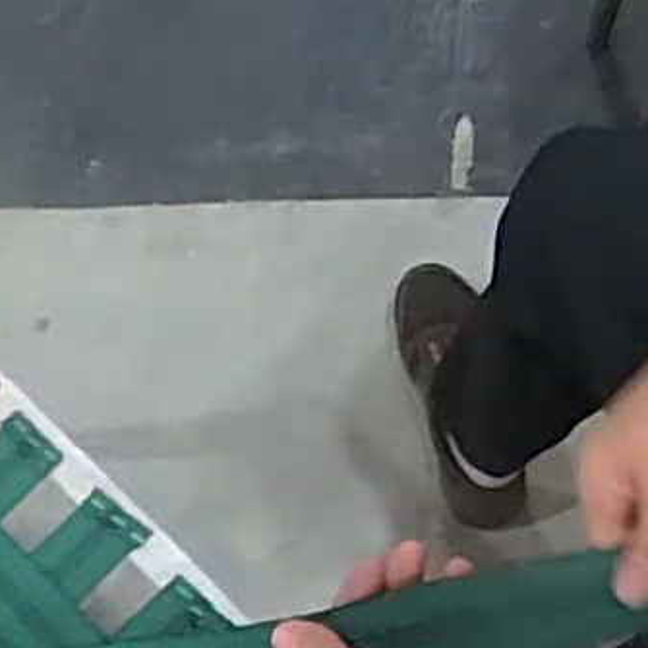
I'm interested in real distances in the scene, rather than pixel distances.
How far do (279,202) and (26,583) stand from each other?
655 mm

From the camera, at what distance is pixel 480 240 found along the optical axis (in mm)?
1211

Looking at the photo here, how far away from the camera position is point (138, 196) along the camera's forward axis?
1371 mm

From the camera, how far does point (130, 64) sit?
1408 mm

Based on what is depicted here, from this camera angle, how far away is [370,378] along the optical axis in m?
1.194

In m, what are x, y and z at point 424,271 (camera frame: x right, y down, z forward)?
(0.103, -0.053, 1.212)

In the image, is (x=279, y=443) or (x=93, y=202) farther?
(x=93, y=202)

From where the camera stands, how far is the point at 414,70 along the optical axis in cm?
137.1

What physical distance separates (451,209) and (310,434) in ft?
0.912

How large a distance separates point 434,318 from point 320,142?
0.931 feet

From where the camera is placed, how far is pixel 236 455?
1.202m

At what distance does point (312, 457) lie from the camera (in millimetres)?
1187

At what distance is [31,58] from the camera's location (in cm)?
142.3

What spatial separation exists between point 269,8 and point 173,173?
9.44 inches

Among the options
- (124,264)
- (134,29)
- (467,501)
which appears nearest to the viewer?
(467,501)

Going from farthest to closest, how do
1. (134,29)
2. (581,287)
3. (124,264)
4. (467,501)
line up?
(134,29)
(124,264)
(467,501)
(581,287)

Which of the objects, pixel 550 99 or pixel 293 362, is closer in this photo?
pixel 293 362

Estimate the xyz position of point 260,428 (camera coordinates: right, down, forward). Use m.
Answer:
(-0.063, 0.105, 1.205)

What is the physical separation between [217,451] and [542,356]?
53.4cm

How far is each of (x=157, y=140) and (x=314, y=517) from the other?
0.476 meters

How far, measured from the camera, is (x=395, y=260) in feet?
4.071

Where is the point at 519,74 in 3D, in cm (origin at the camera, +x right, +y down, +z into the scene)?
(22.3, -28.5, 135.9)
